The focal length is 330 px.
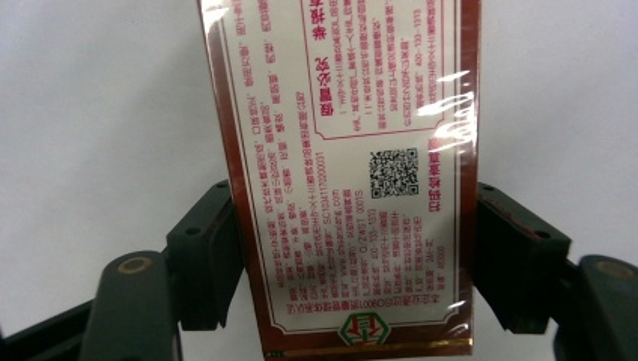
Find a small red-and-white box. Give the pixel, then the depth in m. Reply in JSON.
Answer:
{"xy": [354, 173], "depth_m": 0.070}

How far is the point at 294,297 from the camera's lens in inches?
3.07

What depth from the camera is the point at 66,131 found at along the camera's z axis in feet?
0.34

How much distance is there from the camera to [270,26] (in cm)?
6.2

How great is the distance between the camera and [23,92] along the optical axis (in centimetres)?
10.0

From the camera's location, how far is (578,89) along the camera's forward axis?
0.09m

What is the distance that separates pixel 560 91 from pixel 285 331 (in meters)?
0.10

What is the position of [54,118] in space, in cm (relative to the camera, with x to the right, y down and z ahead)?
(-8.3, -1.9, 10.2)

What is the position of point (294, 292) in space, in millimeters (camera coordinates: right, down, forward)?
(-6, 27, 78)

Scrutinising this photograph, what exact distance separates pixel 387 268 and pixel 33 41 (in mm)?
119

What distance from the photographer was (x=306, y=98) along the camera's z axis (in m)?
0.07

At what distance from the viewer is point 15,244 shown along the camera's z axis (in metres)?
0.12

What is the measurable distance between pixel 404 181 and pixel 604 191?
7.6 cm

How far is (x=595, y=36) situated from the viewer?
0.09 m

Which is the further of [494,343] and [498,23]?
[494,343]

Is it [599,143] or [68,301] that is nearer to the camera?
[599,143]

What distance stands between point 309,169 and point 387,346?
0.05 m

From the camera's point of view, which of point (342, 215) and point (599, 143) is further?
point (599, 143)
